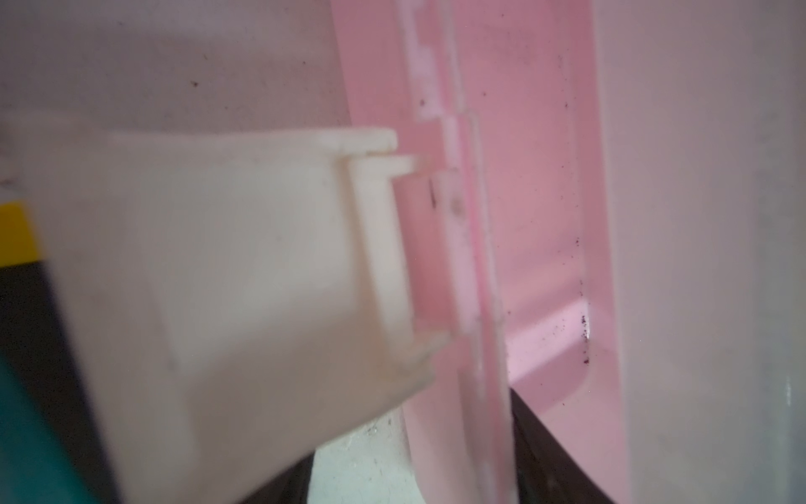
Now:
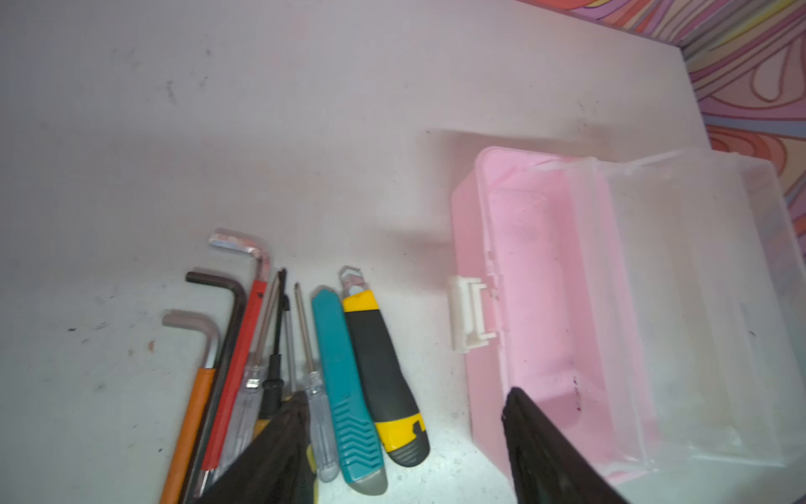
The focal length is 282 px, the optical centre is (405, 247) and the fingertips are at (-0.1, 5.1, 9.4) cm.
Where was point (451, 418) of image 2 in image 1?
[367, 436]
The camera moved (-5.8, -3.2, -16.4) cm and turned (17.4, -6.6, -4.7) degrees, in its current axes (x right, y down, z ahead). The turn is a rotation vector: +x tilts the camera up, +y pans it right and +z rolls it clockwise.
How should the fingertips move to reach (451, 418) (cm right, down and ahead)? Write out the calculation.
In image 1: (367, 436)
Lens distortion: small
Corrected for the turn = (367, 436) rotated by (-17.4, 6.6, 4.7) degrees = (369, 589)
Parallax in y = 589 - 418 = 171 px
Pixels from centre = 589 - 247 = 342 px
Depth = (focal length * move down - pixels from centre * move ahead) / parallax = (282 * (-3.2) - 342 * (-16.4)) / 171 = (-902.4 - (-5608.8)) / 171 = 4706.4 / 171 = 27.5 cm
Right of the camera ≈ 4.6 cm
Down from the camera ≈ 15.6 cm
From the fingertips = (right, down, depth) - fingertips = (4.6, 15.6, 27.5) - (-0.1, 5.1, 9.4) = (4.7, 10.5, 18.1) cm
Is that point where the fingertips would close? no
